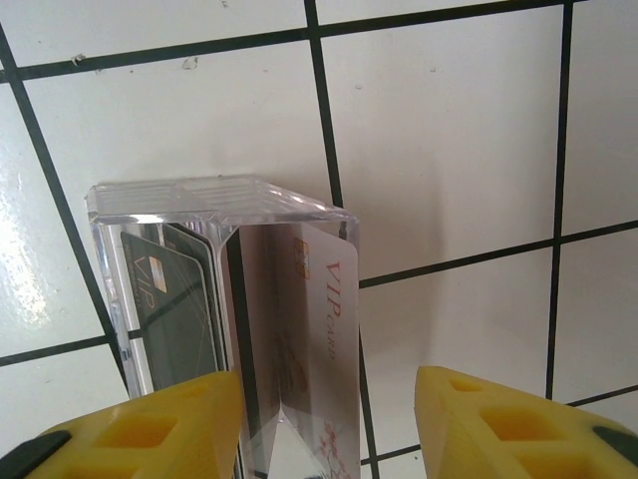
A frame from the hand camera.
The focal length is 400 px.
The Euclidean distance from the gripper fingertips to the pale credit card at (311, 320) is 28 mm.
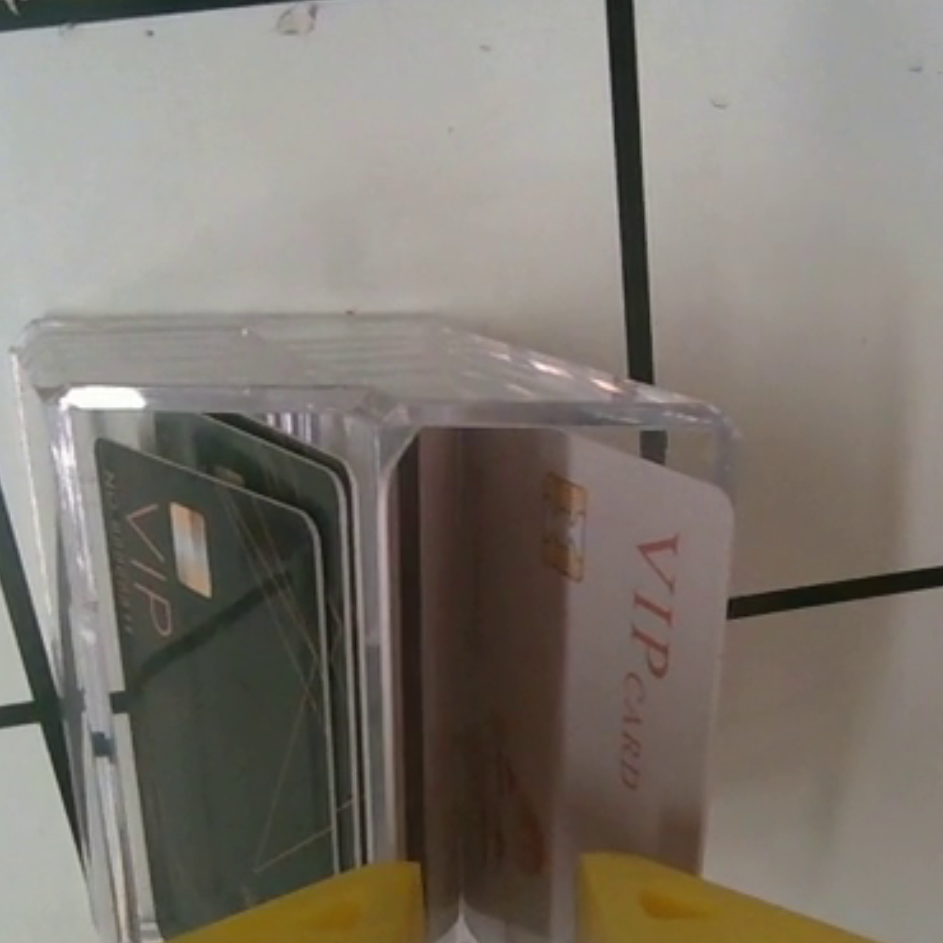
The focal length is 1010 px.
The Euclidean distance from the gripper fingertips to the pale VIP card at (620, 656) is 30 mm.
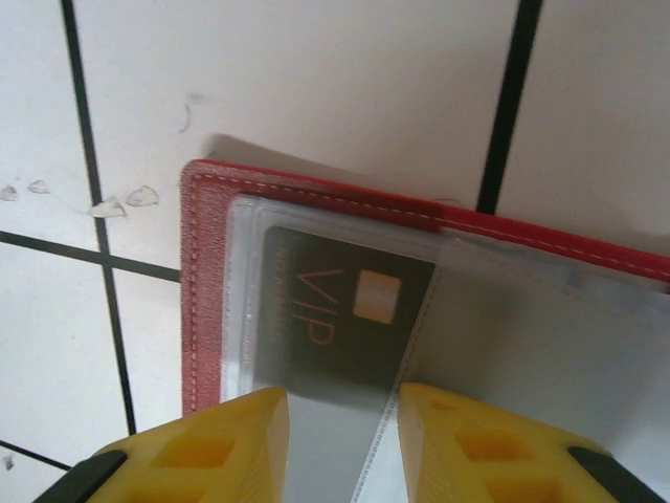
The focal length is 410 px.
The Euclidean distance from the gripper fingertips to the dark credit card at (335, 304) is 24 mm.
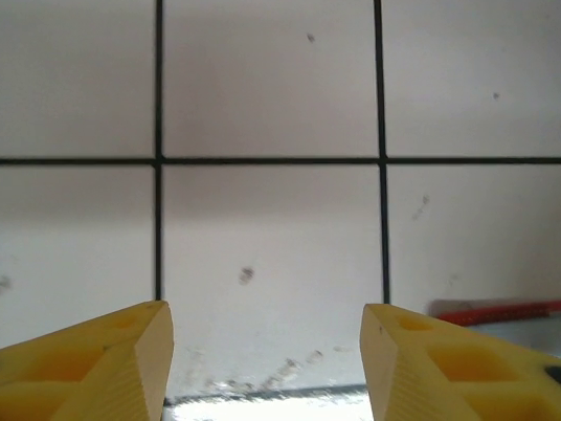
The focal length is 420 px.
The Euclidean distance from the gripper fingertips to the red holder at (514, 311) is 152 mm.
